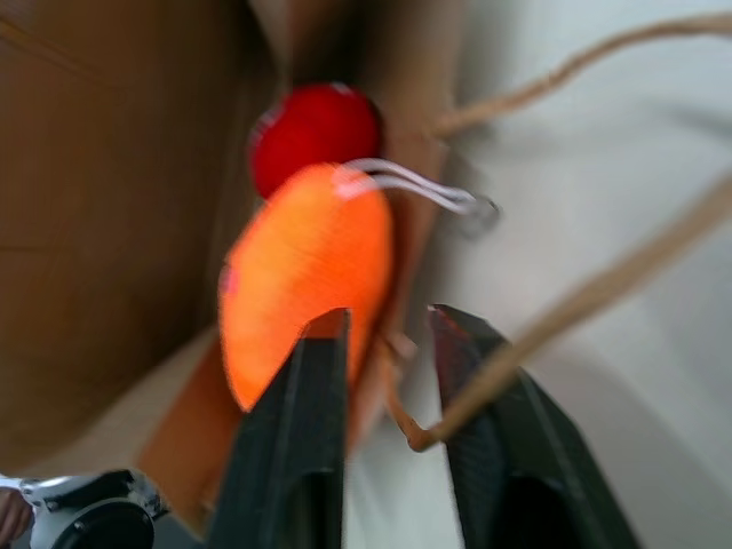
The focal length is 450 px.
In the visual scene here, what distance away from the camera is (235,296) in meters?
0.142

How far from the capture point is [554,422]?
0.068 meters

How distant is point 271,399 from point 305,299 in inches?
2.62

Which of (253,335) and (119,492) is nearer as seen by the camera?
(253,335)

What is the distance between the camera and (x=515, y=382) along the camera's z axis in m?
0.073

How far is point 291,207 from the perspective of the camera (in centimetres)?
13.5

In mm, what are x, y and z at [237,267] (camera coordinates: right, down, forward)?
(-39, -2, 142)

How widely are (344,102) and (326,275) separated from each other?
6.8 centimetres

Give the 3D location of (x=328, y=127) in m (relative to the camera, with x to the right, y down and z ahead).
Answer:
(-0.011, -0.051, 0.160)

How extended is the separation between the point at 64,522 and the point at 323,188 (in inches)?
10.86

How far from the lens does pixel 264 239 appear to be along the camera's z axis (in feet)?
0.449

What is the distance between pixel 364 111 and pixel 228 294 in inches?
3.15

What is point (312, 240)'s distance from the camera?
13.1 cm

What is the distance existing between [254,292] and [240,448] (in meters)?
0.079

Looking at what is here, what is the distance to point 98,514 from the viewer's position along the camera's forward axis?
27.7cm

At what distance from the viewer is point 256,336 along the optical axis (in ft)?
0.453

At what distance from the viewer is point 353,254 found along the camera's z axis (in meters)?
0.133

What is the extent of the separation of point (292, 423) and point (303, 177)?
92mm

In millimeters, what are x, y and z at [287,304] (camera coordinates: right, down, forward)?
(-22, 9, 134)
